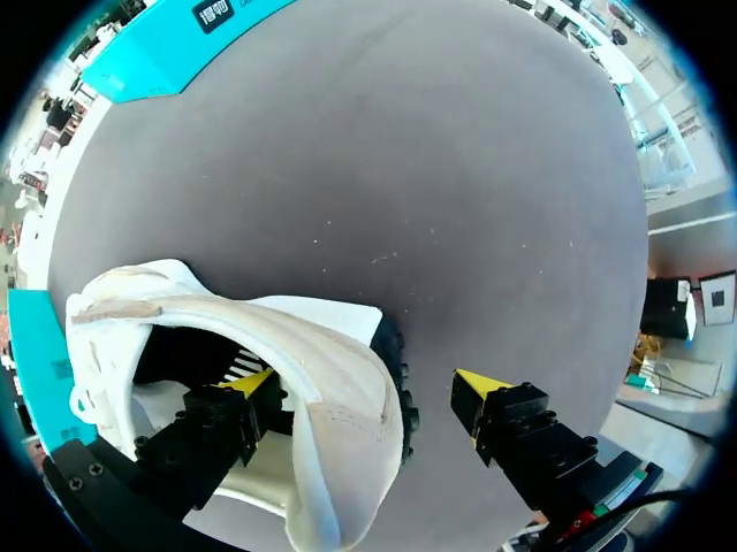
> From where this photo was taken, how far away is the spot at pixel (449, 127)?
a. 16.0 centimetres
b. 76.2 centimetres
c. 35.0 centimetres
a
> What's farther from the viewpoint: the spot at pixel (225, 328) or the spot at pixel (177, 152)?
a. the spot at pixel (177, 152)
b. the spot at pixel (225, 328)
a
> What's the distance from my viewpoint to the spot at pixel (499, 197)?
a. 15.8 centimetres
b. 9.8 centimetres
a
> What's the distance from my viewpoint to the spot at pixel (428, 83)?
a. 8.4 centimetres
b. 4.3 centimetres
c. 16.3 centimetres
c
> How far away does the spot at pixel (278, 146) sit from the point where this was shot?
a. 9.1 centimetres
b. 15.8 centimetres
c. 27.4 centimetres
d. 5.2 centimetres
b
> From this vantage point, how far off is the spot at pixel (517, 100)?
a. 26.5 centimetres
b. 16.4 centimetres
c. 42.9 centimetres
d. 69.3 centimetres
b
